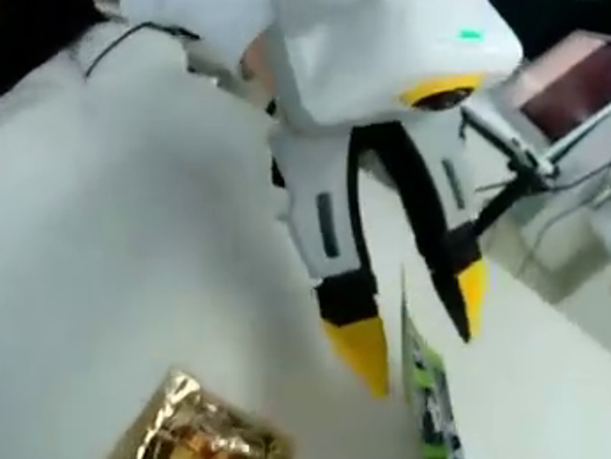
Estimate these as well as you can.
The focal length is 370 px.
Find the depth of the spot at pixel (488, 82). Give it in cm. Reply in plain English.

It's roughly 10.5 centimetres from the lens.

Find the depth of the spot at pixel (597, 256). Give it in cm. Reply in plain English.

It's roughly 225.6 centimetres from the lens.

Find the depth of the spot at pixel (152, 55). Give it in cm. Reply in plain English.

It's roughly 36.8 centimetres from the lens.

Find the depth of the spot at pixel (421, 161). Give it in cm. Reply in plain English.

It's roughly 16.6 centimetres from the lens.

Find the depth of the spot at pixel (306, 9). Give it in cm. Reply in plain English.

It's roughly 10.2 centimetres from the lens.

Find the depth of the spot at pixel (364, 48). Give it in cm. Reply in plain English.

It's roughly 9.9 centimetres from the lens.

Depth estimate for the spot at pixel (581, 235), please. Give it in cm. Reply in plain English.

The camera is 245.4 centimetres from the spot at pixel (581, 235).

